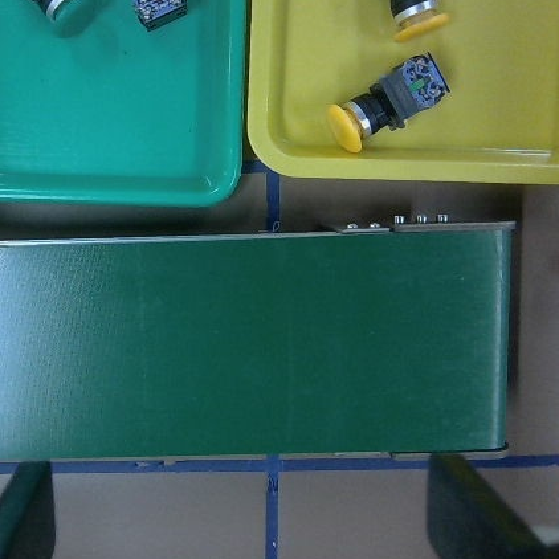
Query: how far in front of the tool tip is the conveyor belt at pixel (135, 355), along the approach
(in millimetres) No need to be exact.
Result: 248
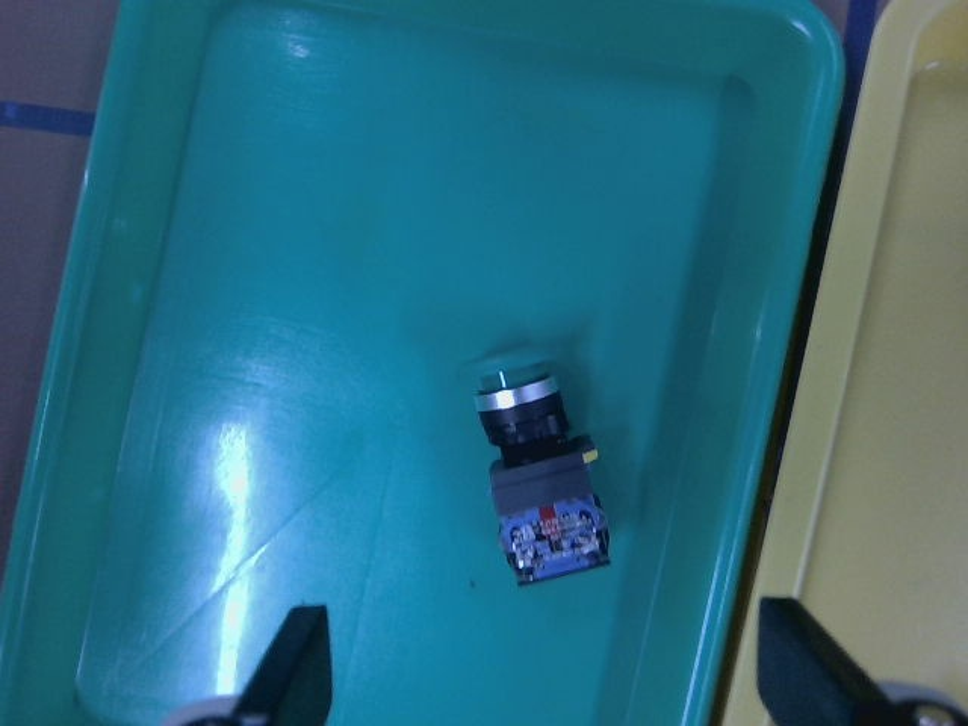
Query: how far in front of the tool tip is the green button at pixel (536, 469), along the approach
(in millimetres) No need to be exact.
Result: 70
